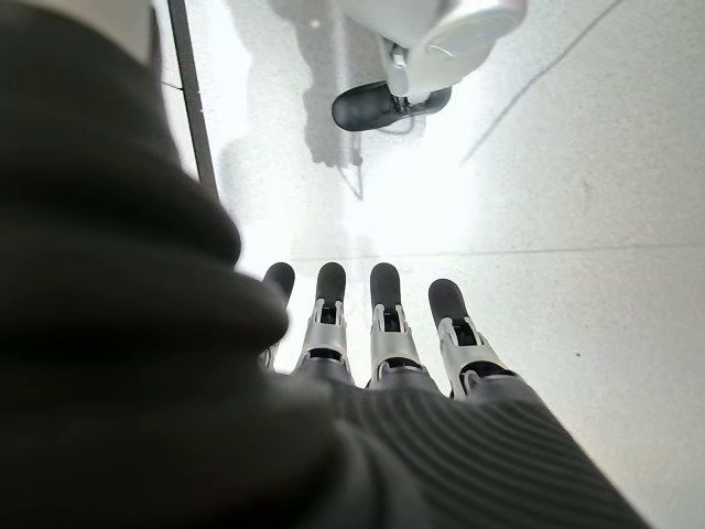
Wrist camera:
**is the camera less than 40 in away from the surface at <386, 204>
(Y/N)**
Y.

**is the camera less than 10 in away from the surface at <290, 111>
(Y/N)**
N.

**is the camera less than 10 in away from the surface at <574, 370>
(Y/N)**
N.

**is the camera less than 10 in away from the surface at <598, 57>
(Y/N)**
N.

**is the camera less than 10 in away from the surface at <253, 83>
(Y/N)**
N.

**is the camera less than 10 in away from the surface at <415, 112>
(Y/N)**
N.

